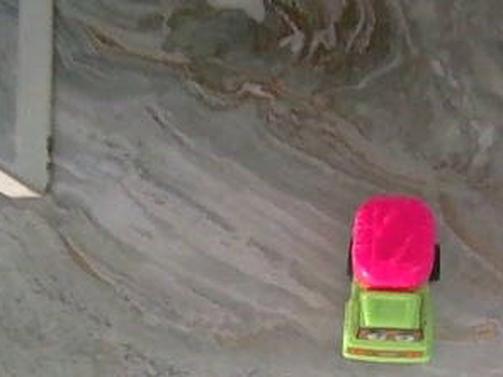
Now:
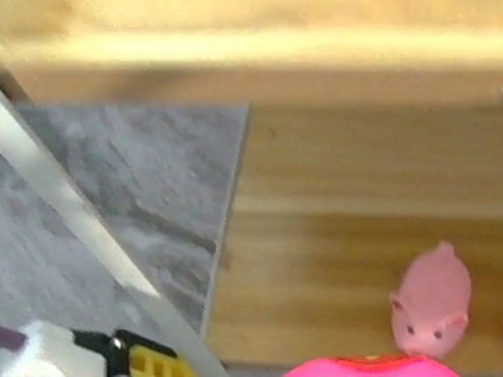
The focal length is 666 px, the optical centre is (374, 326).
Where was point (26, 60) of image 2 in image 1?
out of view
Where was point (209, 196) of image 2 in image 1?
out of view
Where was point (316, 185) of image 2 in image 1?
out of view
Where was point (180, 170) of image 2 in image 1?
out of view
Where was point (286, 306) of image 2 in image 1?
out of view
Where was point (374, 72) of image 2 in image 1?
out of view
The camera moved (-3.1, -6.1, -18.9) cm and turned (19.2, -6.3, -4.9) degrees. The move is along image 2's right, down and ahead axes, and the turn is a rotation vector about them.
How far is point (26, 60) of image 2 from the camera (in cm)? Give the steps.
Match in image 1: out of view, so can't triangulate
Depth by eye ≈ 13.7 cm
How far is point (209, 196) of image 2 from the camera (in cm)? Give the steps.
Match in image 1: out of view, so can't triangulate
Depth by eye ≈ 52.9 cm
